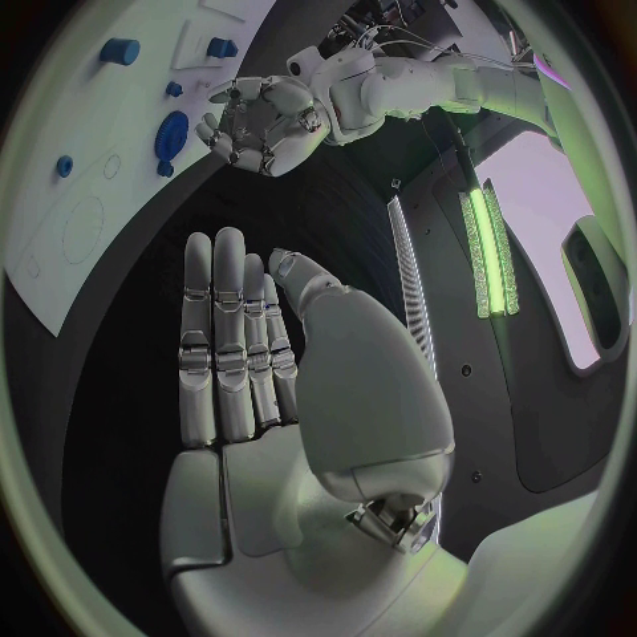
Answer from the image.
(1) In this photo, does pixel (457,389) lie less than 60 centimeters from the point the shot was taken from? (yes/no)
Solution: no
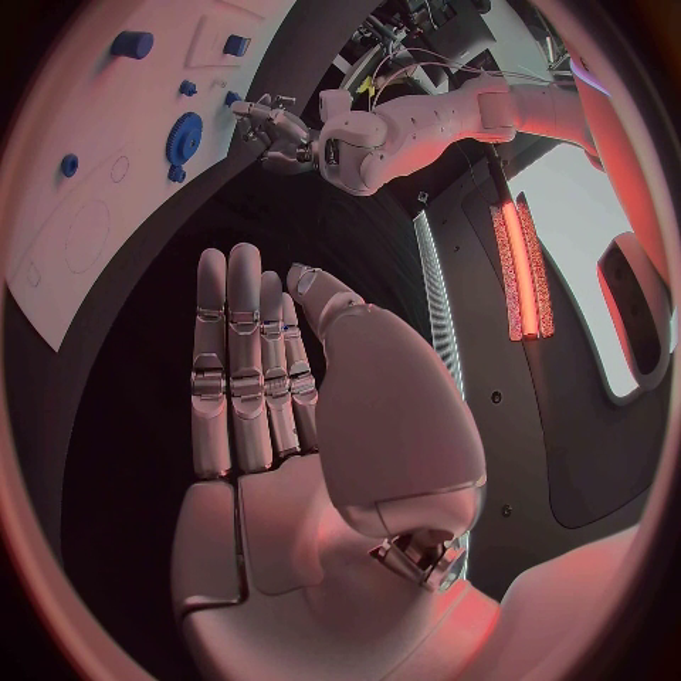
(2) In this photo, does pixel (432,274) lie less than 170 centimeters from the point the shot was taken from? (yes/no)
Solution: no
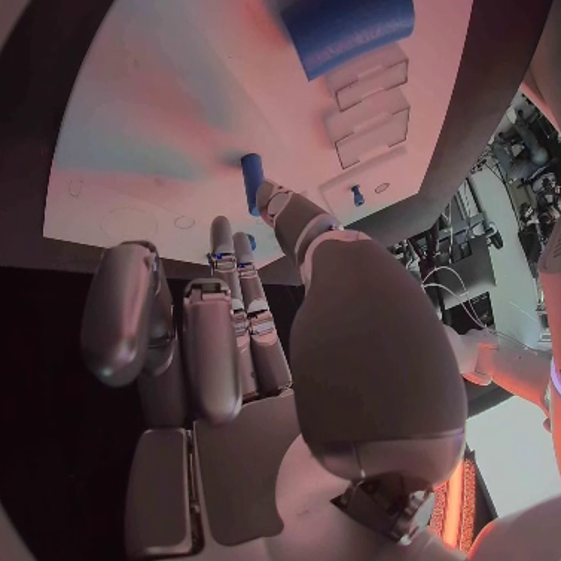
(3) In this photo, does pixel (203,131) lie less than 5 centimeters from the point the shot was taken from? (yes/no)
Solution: no
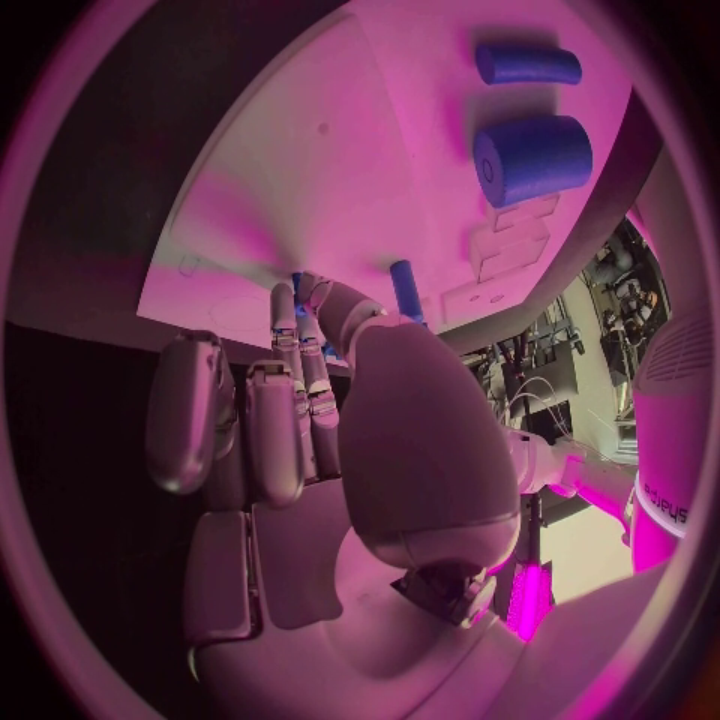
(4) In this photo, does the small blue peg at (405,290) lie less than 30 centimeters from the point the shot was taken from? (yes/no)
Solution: yes
